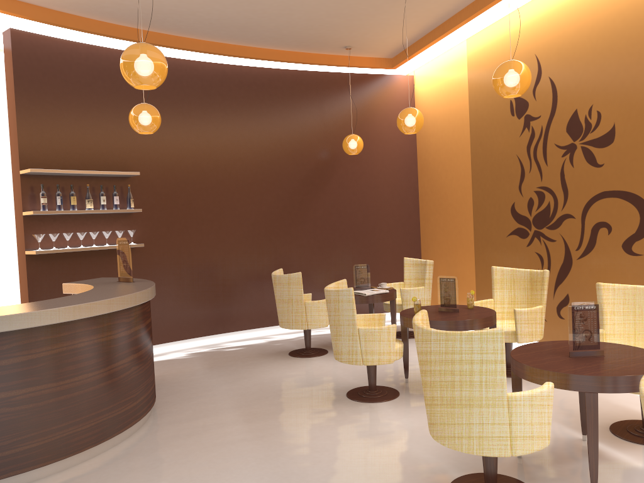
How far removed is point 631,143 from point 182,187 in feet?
17.0

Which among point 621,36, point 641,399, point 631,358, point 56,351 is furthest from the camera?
point 621,36

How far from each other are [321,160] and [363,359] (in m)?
4.25

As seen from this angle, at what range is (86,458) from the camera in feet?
12.7

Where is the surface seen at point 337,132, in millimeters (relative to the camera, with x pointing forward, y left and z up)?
(8393, -232, 1642)

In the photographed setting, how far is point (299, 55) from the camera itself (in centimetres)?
795

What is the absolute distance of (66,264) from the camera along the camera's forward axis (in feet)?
20.9

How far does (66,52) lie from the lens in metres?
6.40

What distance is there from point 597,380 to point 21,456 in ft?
11.3

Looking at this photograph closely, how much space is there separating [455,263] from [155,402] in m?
4.68

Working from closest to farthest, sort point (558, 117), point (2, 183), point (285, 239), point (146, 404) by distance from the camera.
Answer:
point (146, 404)
point (558, 117)
point (2, 183)
point (285, 239)

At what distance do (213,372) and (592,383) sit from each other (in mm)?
4064

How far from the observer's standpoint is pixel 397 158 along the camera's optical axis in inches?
343

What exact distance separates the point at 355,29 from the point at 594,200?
362 centimetres

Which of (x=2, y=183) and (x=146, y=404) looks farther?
(x=2, y=183)

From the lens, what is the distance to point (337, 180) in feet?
27.6

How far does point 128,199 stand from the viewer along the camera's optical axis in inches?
266

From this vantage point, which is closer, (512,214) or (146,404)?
(146,404)

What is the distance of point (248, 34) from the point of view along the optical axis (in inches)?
281

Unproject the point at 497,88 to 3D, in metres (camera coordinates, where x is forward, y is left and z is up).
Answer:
(4.42, -1.39, 1.21)

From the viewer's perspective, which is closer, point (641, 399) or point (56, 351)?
point (641, 399)

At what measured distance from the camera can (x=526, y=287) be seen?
18.7ft

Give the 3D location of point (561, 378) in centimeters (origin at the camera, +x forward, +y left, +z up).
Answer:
(308, -133, -76)
